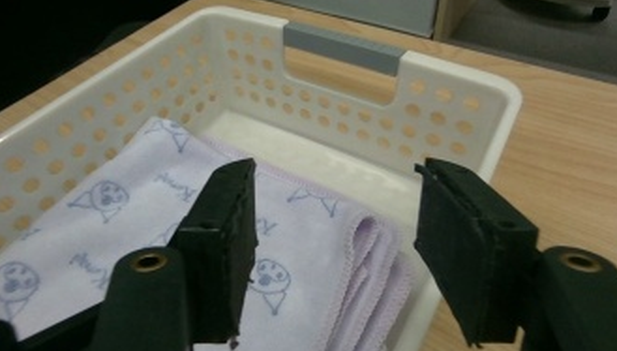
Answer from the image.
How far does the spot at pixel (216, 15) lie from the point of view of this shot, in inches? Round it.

11 in

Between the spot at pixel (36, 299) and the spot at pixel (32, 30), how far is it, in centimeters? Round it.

92 cm

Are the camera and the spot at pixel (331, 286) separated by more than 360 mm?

No

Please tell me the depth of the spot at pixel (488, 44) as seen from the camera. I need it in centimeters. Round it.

143 cm

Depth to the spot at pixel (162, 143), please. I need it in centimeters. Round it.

24 cm

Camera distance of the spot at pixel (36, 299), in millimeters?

192 mm

